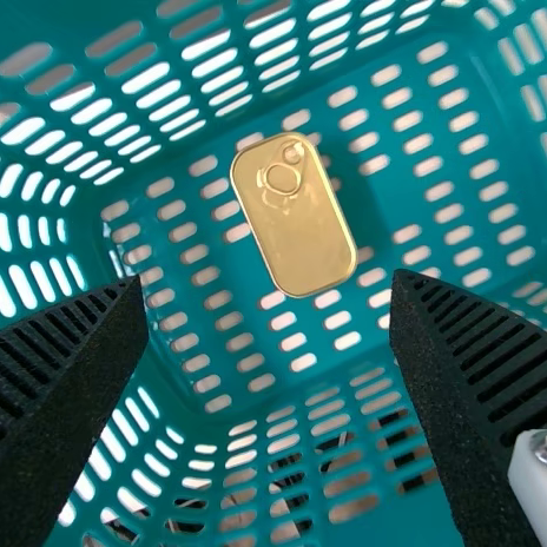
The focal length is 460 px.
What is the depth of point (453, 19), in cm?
30.8
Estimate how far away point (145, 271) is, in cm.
33.9
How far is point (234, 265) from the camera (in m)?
0.338
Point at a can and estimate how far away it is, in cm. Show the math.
Pixel: (294, 211)
Edge pixels: (262, 140), (326, 290)
Span in pixels = √((326 − 262)² + (290 − 140)²) = 163 px
Actual span ≈ 10.1 cm
Depth = focal length × actual span ÷ span in pixels = 460 × 10.1 ÷ 163 = 28.5 cm
